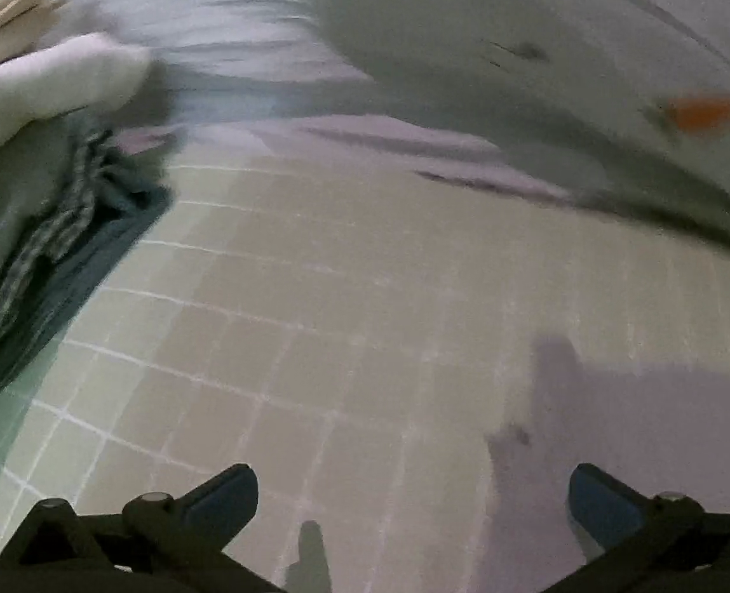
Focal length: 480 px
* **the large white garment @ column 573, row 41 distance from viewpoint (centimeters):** 25.7
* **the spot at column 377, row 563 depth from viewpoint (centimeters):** 17.5
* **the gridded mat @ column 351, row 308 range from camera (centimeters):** 27.3
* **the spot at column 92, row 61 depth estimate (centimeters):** 25.3
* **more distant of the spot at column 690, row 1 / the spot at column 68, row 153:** spot at column 68, row 153
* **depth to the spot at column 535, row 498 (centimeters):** 19.0
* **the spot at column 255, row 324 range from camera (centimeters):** 26.8
